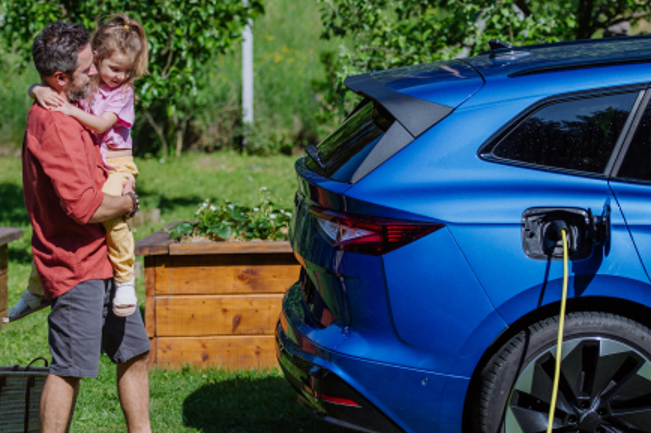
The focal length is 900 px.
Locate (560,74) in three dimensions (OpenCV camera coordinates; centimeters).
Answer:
(87, -53, 330)

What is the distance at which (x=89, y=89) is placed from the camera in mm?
3647

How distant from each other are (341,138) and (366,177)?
0.52 m

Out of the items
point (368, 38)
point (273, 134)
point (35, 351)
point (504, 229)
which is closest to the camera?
point (504, 229)

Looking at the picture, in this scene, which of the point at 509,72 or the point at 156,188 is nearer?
the point at 509,72

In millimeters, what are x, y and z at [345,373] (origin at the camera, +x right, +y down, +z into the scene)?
(72, 561, 3220)

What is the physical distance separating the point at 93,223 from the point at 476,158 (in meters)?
1.53

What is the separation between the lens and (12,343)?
18.1 feet

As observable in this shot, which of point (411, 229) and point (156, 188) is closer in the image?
point (411, 229)

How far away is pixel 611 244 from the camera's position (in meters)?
3.11

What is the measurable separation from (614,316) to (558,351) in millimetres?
282

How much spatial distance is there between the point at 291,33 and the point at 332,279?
44.4ft

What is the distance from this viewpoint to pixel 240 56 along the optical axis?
569 inches

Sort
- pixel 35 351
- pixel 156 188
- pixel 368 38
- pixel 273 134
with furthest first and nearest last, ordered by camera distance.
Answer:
pixel 273 134, pixel 156 188, pixel 368 38, pixel 35 351

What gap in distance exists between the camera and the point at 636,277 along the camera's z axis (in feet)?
10.2

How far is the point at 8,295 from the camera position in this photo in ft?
20.4

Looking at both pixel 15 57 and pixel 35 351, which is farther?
pixel 15 57

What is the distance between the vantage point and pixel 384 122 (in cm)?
338

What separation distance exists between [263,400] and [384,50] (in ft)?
10.7

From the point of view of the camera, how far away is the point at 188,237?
5019mm

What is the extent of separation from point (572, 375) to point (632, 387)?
8.7 inches

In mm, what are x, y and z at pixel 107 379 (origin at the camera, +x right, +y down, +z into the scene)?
(-1209, 905, 5026)

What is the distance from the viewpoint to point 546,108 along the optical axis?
3239 millimetres
